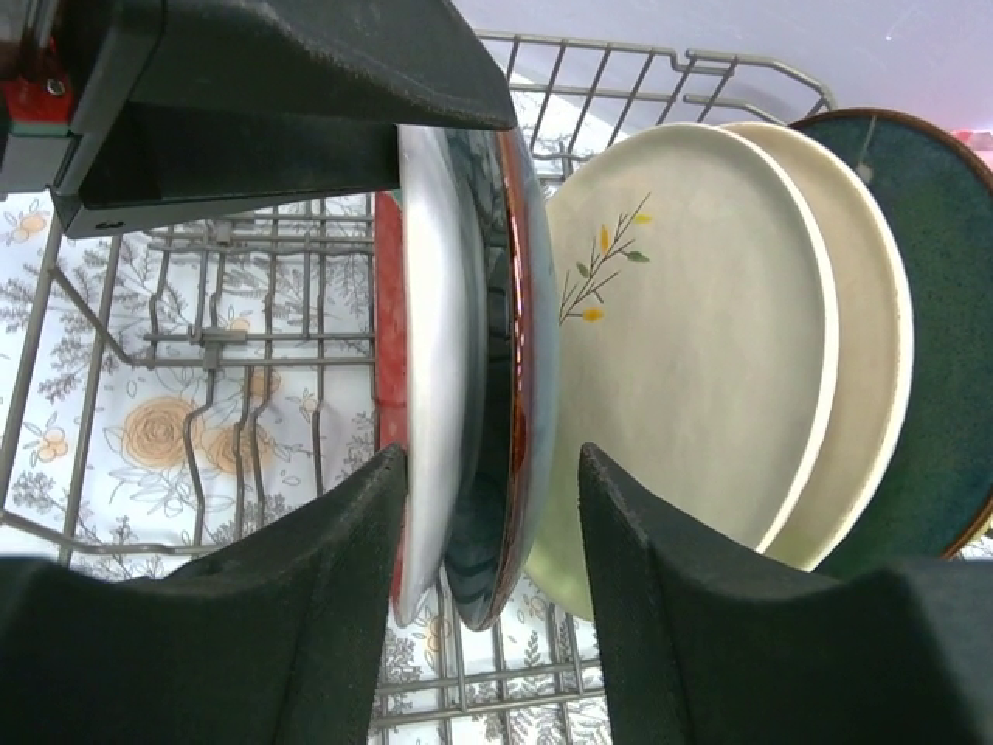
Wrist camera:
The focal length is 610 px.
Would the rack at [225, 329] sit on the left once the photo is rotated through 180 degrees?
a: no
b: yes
a: no

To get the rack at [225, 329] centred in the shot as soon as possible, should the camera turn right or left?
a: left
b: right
a: left

